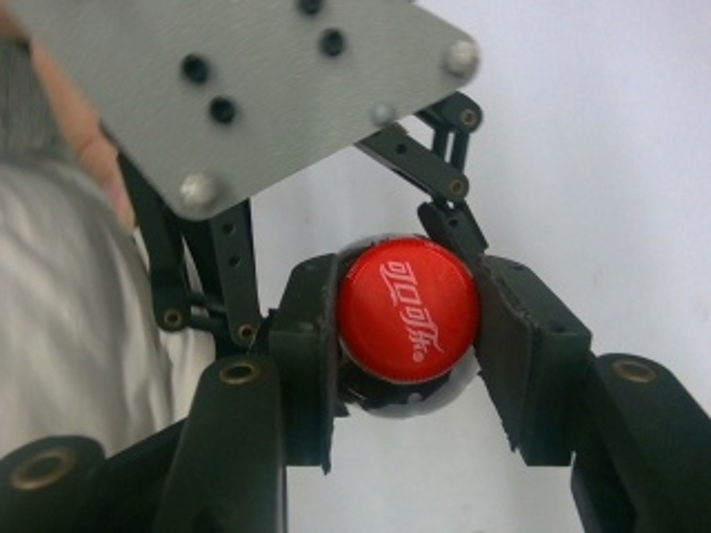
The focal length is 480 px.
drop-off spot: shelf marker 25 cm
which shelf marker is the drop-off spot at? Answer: the 25 cm marker
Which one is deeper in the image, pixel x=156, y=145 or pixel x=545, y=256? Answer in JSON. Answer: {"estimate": "pixel x=545, y=256"}
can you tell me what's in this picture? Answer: a dark robotic gripper is closed around a bottle with a round red top that has white writing on it, seen from above over a pale surface.
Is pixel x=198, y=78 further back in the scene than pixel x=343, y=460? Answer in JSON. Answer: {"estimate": false}
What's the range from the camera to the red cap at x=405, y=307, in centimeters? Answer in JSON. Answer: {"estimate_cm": 9.7}
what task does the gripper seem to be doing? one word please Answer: grasping
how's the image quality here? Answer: it's a bit soft and grainy, but the main things are still easy to make out.
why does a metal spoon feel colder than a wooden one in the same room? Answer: metal conducts heat away from your hand faster than wood does.
